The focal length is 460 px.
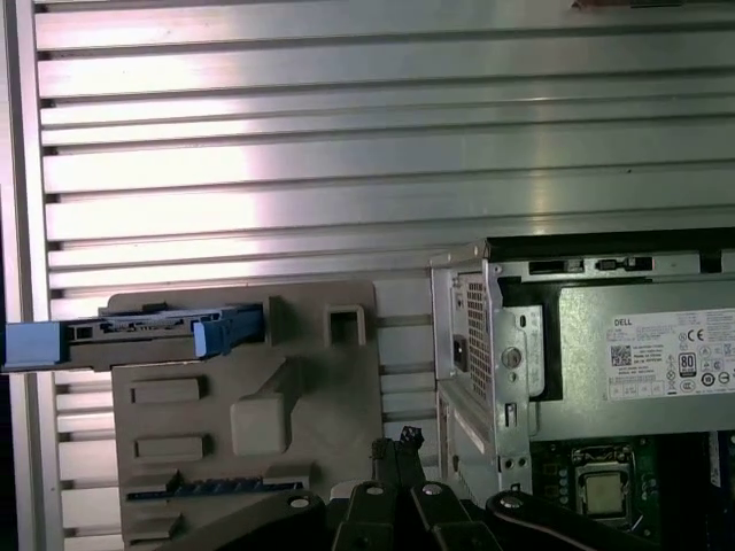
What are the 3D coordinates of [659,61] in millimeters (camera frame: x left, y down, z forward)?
(-251, -189, 386)

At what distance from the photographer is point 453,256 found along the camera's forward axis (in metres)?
0.282

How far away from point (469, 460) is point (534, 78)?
0.312m

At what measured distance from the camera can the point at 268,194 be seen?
0.378 meters

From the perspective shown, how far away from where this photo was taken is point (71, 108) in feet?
1.231

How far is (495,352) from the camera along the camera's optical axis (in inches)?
8.27

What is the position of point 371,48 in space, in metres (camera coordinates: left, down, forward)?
(-0.003, -0.195, 0.380)

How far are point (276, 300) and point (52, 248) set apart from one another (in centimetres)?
19.6

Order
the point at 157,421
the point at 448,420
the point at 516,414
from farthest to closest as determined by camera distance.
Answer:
the point at 157,421
the point at 448,420
the point at 516,414

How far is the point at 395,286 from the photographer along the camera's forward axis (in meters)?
0.380

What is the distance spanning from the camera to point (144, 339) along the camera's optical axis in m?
0.223

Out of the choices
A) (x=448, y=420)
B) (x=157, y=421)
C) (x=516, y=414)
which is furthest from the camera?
(x=157, y=421)

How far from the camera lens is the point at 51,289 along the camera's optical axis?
37.5 centimetres

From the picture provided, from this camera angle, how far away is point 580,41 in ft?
1.261

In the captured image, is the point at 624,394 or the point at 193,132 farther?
the point at 193,132

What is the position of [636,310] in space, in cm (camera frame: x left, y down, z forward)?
(-13.4, 1.5, 22.5)

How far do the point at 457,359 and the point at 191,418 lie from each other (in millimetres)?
218

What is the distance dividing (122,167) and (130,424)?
0.695 feet

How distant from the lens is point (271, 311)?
34.0cm

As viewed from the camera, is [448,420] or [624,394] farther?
[448,420]

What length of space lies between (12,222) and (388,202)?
0.313m

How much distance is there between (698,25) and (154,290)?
51.5 centimetres

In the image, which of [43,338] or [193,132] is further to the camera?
[193,132]
